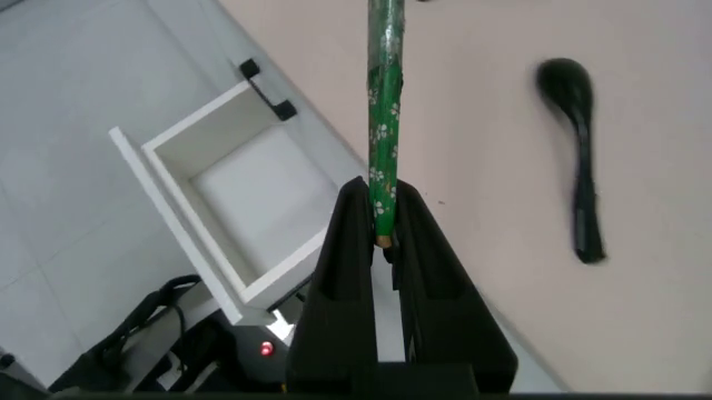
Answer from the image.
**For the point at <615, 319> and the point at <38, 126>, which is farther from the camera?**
The point at <38, 126>.

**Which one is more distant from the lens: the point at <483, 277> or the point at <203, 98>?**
The point at <203, 98>.

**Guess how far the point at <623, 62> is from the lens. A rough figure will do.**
Approximately 12 inches.

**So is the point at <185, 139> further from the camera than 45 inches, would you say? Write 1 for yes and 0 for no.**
0

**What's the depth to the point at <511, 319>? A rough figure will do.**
Approximately 9 inches.

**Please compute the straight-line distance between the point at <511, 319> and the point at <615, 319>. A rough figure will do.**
Approximately 3 inches.

